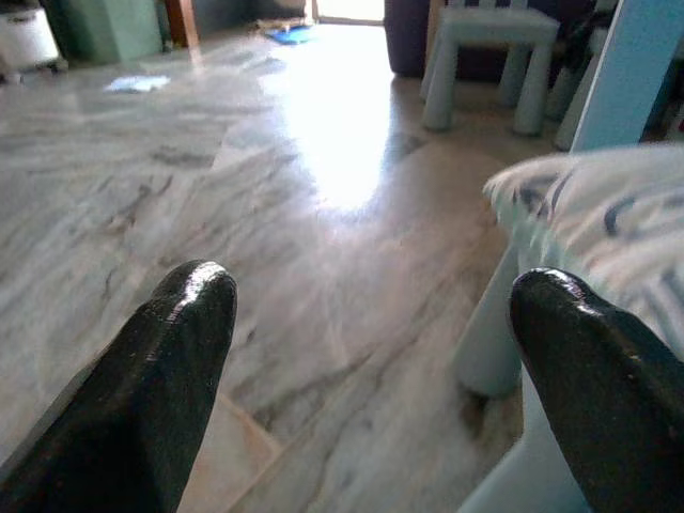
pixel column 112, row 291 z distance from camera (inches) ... 28.0
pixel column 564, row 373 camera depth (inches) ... 3.2
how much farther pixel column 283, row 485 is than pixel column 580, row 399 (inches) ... 15.3
